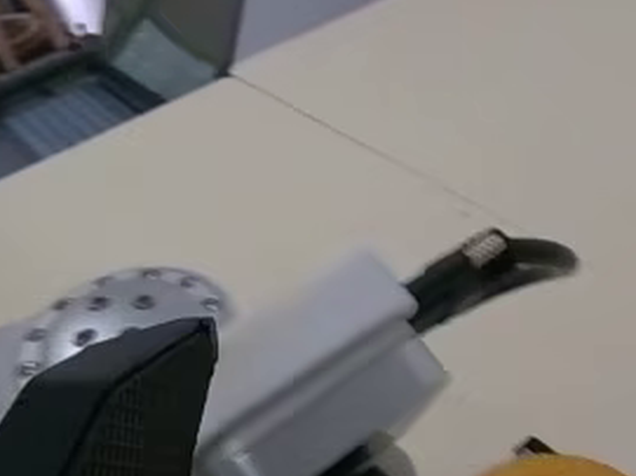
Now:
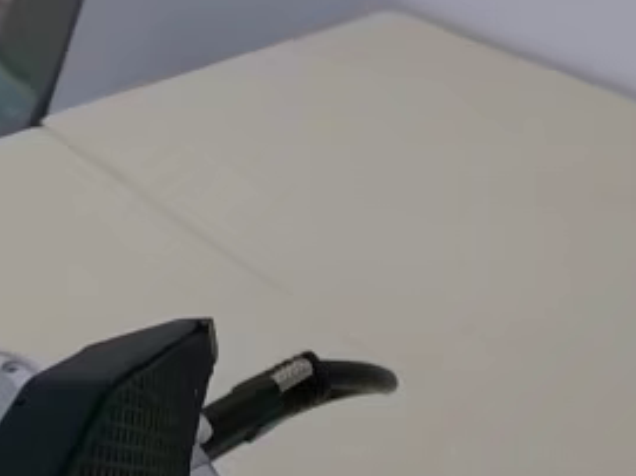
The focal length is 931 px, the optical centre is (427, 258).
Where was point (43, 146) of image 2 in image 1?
[233, 94]
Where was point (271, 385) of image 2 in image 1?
moved
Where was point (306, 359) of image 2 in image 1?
moved
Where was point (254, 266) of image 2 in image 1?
[459, 190]
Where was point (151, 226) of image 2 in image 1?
[349, 161]
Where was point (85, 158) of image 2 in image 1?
[275, 102]
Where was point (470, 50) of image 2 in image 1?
out of view
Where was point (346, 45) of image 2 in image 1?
out of view
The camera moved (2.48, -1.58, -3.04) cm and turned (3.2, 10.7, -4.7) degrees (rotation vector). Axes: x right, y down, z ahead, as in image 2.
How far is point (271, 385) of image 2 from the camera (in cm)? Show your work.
Same point in image 1: it moved, so can't triangulate
Estimated depth ≈ 20.5 cm
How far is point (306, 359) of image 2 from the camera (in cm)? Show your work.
Same point in image 1: it moved, so can't triangulate
Estimated depth ≈ 21.5 cm
